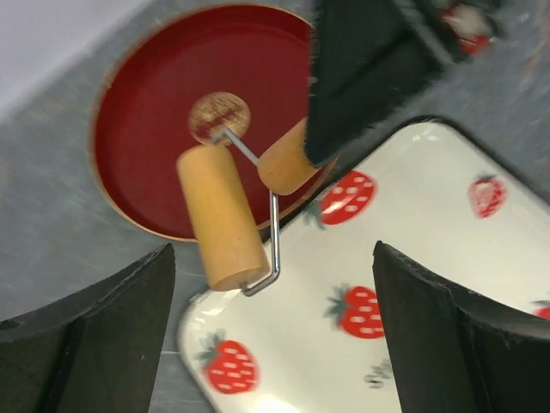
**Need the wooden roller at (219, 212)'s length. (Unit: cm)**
Approx. 9.9 cm.

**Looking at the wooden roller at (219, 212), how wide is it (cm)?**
Approx. 3.9 cm.

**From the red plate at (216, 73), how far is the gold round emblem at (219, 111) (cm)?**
Approx. 5.5 cm.

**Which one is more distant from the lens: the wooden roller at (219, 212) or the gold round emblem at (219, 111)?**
The gold round emblem.

